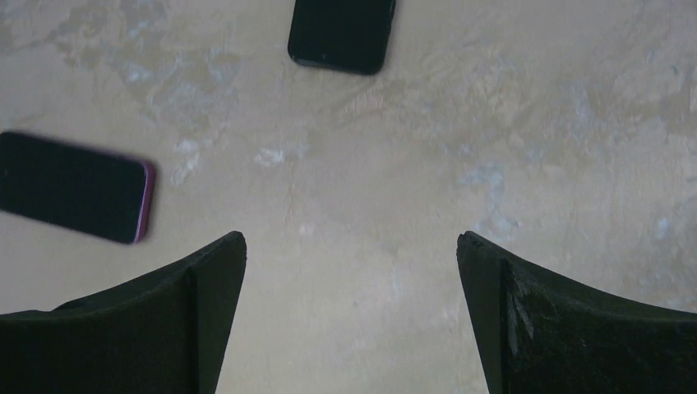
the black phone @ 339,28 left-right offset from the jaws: left 1cm
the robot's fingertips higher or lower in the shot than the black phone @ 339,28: lower
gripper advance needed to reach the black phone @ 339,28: 17cm
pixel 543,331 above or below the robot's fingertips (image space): below
